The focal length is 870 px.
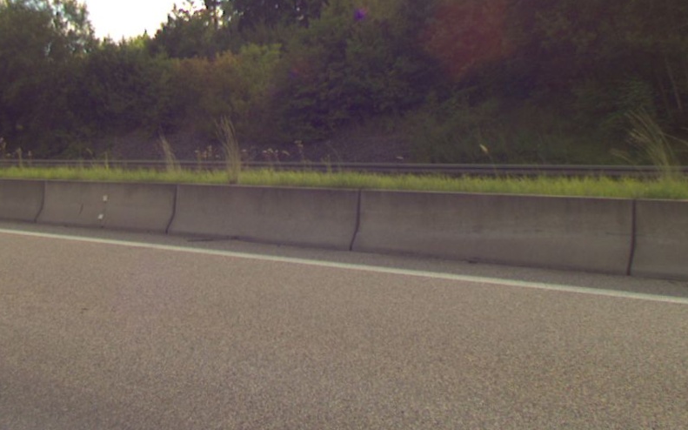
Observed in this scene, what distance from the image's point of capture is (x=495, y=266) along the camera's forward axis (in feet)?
34.3

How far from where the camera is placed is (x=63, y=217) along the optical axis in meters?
15.3

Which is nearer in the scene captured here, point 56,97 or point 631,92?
point 631,92

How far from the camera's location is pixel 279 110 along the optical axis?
42214 millimetres

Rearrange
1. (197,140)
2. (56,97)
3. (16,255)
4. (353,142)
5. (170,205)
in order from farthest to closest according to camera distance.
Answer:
(56,97) > (197,140) > (353,142) > (170,205) > (16,255)

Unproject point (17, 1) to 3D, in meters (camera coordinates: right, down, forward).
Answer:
(-20.45, -12.95, 51.43)

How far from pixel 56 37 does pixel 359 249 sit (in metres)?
43.0

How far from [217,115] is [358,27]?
8655mm

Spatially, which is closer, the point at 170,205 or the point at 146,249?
the point at 146,249

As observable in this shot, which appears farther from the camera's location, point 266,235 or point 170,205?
point 170,205

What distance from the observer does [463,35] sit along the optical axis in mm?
38168

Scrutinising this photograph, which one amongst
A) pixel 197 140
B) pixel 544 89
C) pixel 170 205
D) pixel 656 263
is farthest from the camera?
pixel 197 140

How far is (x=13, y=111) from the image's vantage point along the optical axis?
177 ft

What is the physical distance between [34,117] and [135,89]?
729cm

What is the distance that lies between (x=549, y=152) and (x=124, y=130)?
86.2ft

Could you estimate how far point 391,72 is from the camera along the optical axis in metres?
40.6

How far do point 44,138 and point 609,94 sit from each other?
32.9 meters

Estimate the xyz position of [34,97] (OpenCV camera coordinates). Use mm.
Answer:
(-19525, -7097, 52353)

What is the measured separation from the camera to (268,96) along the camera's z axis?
41.7m

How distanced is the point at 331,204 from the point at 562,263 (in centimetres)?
327

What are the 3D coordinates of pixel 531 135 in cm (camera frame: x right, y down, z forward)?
(719, -307, 3529)

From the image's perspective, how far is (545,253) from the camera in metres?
10.5

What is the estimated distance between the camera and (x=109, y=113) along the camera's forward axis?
4907cm
